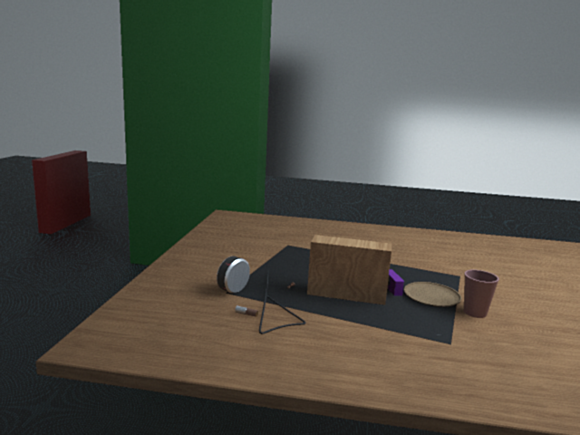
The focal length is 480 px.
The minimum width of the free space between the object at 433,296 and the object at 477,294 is 1.4 cm.
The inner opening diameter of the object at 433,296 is 13.2 cm.
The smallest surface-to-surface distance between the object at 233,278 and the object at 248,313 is 7.2 cm.
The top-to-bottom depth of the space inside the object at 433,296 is 0.8 cm.
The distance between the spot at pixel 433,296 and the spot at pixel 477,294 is 13.0 cm.
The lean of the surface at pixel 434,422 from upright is 0°.
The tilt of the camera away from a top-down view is 74°.
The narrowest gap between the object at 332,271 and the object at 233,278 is 14.4 cm.
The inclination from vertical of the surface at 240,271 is 0°.
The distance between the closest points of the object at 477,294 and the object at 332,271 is 17.0 cm.
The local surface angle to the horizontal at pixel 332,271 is 90°.
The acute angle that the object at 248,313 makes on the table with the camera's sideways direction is 20°.
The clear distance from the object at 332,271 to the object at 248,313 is 16.2 cm.
